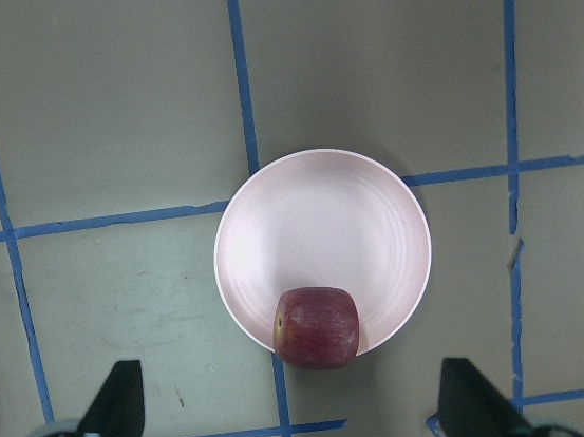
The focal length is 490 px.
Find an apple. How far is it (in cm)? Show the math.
Location: (318, 326)
Endpoints: (274, 328), (359, 328)
Span in pixels = 359 - 274 = 85 px
Actual span ≈ 7.2 cm
Distance from the camera = focal length · actual span / span in pixels = 490 · 7.2 / 85 = 41.5 cm
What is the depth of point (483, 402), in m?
0.119
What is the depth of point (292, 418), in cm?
50.4
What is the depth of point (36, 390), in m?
0.495
